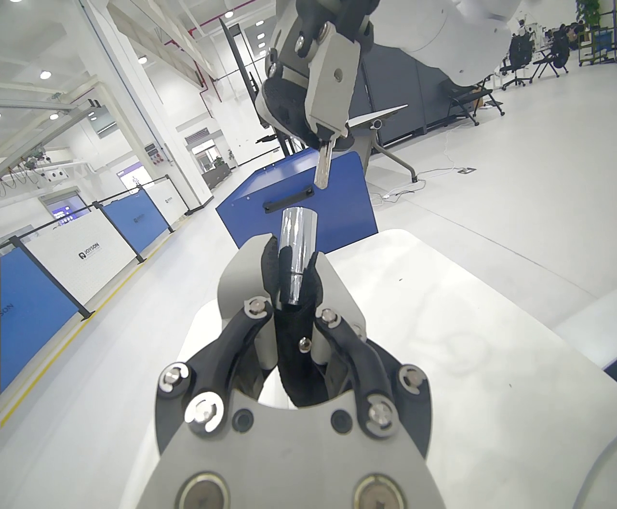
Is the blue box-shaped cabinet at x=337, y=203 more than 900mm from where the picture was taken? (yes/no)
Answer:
no
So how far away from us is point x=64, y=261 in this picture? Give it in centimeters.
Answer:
275.4cm.
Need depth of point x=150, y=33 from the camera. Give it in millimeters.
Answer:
Close to 4568mm.
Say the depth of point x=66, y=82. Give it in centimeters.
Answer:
The depth is 394.0cm.
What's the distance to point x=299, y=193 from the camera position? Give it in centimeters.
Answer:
About 59.5cm from the camera.
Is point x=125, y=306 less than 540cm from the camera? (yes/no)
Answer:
yes
